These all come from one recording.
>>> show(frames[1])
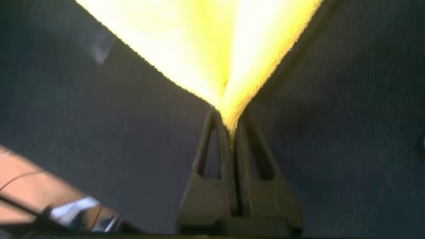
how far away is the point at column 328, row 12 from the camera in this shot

12 centimeters

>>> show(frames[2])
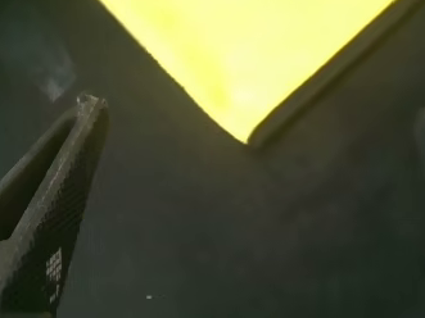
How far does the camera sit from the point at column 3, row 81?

24 centimeters

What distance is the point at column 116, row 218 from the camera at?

25 centimeters

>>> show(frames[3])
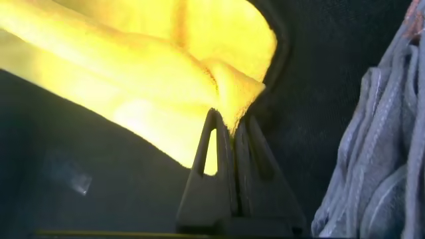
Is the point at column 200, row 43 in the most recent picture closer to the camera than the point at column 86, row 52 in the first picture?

no

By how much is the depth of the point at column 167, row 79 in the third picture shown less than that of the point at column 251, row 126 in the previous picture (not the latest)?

7 centimeters

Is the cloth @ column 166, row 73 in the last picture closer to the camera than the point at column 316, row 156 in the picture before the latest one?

yes

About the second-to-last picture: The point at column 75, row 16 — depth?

23 centimeters

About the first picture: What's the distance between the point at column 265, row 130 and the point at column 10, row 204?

29 centimeters

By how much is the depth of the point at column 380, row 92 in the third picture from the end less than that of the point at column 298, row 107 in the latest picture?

4 centimeters

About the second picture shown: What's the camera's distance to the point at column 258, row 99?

22 centimeters

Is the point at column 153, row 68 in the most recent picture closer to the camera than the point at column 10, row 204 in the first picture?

yes

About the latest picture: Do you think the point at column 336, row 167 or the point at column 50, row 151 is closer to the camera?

the point at column 336, row 167

